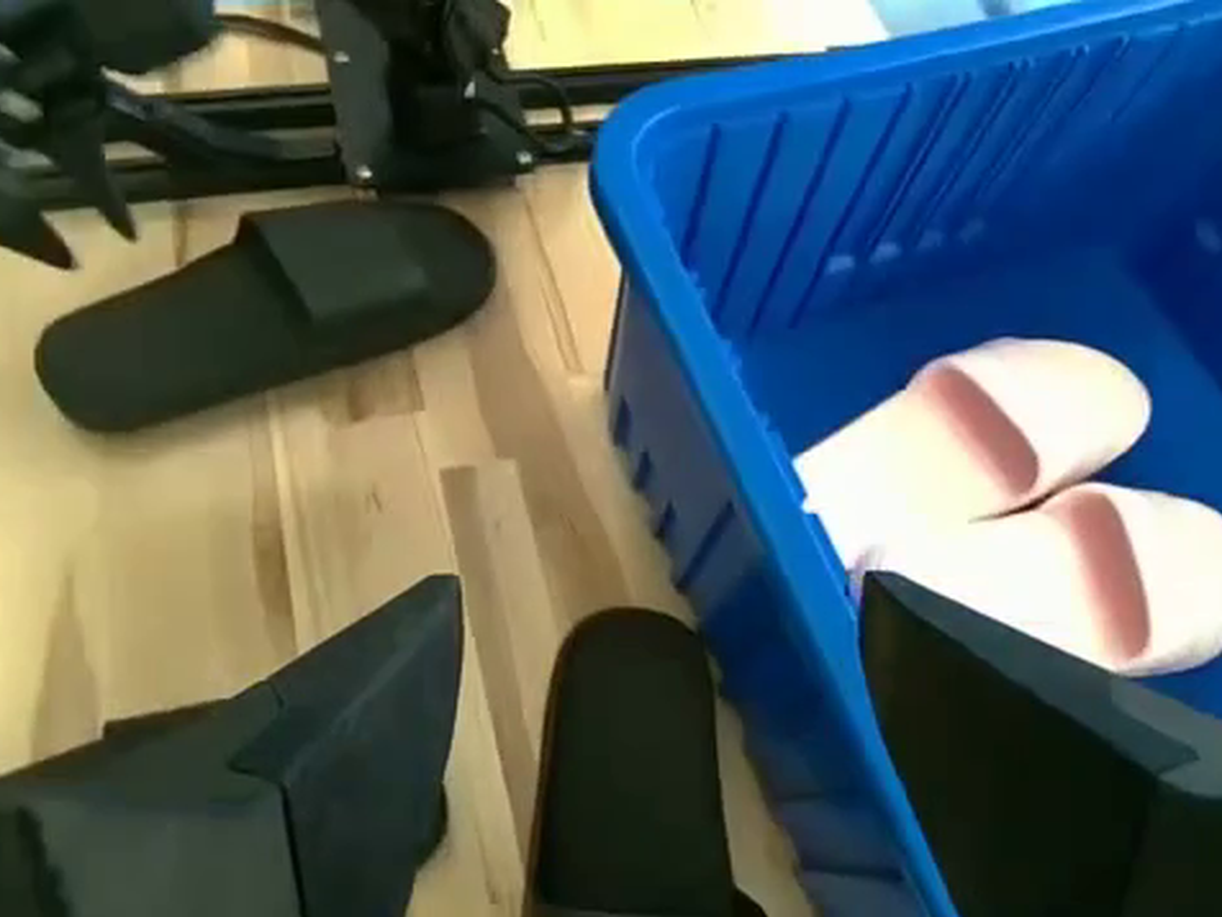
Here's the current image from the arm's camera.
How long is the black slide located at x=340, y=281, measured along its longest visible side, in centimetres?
25.7cm.
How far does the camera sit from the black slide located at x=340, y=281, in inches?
18.3in.
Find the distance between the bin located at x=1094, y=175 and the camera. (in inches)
19.9in.
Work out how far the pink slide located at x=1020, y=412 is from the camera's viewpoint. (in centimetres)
45.5cm.
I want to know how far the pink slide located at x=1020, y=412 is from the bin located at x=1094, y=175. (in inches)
6.8in.
